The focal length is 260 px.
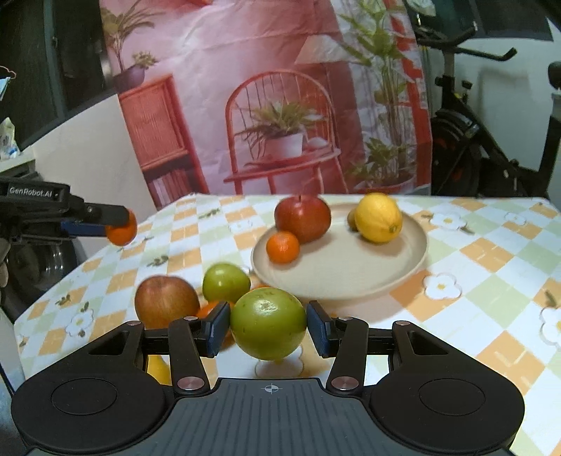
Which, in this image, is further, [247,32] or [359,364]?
[247,32]

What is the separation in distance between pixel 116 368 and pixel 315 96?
3.322 feet

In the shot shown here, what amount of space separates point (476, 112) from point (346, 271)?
4.780ft

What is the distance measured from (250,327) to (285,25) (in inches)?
40.12

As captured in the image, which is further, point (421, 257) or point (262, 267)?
point (262, 267)

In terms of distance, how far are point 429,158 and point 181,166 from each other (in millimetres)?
1111

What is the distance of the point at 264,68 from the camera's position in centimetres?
77.1

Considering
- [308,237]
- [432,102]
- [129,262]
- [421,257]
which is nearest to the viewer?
[421,257]

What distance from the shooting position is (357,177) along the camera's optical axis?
1.04 m

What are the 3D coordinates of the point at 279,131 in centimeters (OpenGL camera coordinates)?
(3.3, 41.7, -89.0)

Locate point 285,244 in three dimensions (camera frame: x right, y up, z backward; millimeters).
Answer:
(17, 1, -292)

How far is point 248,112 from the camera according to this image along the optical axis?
0.84 metres

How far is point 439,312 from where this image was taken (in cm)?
18.8

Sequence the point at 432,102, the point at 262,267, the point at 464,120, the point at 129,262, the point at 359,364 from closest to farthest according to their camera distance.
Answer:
the point at 359,364
the point at 262,267
the point at 129,262
the point at 464,120
the point at 432,102

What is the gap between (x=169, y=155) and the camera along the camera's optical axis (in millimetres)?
837

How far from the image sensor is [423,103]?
3.003 ft

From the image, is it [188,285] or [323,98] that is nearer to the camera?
[188,285]

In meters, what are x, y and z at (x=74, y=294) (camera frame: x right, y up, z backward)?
(-0.344, -0.085, -0.362)

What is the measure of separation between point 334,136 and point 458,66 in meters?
0.92

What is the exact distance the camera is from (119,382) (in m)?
0.05

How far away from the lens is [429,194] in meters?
1.15

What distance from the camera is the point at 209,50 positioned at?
70.0cm

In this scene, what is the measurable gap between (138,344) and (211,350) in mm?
33
